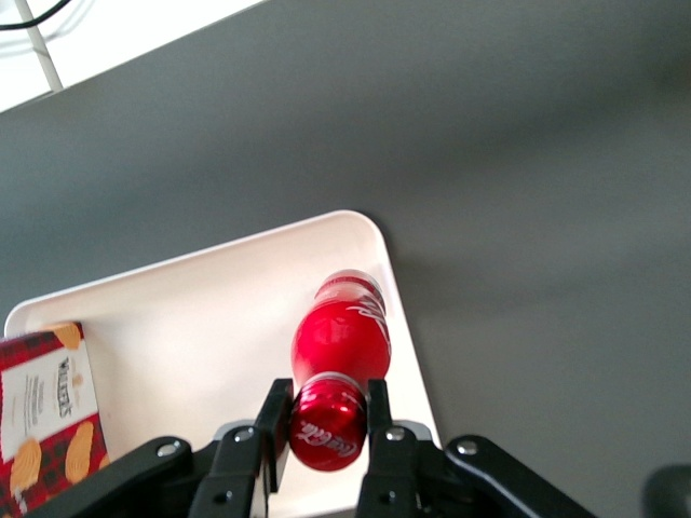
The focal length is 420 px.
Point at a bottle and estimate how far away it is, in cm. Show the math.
Position in the image: (341, 344)
Edges: (293, 369), (386, 371)
Size in pixels = √((386 - 293)² + (371 - 369)²) = 93 px
Real size ≈ 4.1 cm
Depth = focal length × real size / size in pixels = 420 × 4.1 / 93 = 18.5 cm
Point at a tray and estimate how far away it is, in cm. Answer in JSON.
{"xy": [188, 334], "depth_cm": 38.1}
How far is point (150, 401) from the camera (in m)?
0.387
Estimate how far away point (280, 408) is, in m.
0.129
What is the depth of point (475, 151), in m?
0.355
